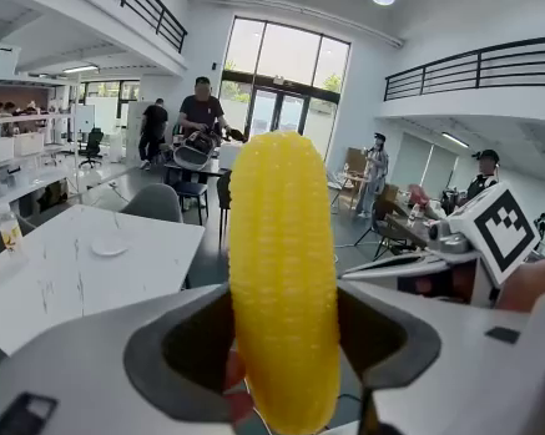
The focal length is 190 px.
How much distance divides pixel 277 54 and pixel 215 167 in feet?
14.982

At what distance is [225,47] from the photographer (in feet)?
12.058

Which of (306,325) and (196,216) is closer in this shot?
(306,325)

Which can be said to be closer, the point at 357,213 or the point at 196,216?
the point at 196,216

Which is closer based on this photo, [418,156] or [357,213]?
[357,213]

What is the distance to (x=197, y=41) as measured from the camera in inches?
138.92

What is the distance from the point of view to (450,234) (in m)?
0.154

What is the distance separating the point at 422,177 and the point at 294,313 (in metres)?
7.528

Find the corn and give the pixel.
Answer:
(282, 268)

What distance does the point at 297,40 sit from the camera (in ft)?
12.606

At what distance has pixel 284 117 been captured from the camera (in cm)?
480.0

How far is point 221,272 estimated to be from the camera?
5.309 feet

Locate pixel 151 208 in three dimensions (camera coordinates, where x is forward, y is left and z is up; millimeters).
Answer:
(1020, 716, 35)

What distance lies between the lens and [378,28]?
3.165 m

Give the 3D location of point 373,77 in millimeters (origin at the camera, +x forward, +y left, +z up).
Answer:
(4087, -2918, 3960)

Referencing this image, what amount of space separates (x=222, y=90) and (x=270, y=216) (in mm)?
5596

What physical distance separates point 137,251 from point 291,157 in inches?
27.26

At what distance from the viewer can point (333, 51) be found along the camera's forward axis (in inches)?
156.12
